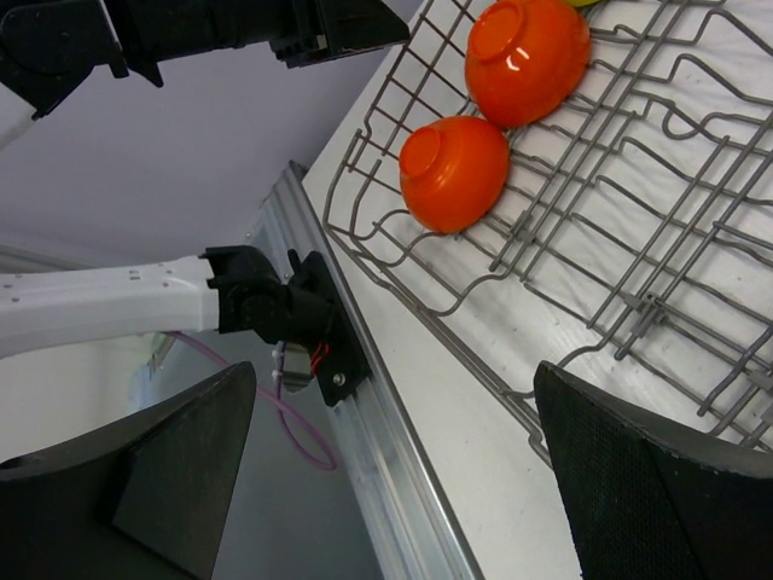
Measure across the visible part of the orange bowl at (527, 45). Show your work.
Actual span ≈ 9.8 cm
Edge pixels: (465, 64), (586, 64)
Span in the image = 586 - 465 = 121 px
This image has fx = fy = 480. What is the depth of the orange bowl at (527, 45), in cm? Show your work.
Distance from the camera = focal length * actual span / span in the image = 480 * 9.8 / 121 = 38.9 cm
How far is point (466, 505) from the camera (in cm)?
37.8
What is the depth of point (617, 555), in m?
0.094
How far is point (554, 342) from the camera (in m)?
0.356
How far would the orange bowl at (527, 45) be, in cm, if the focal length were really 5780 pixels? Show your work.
Distance from the camera = focal length * actual span / span in the image = 5780 * 9.8 / 121 = 468.1 cm
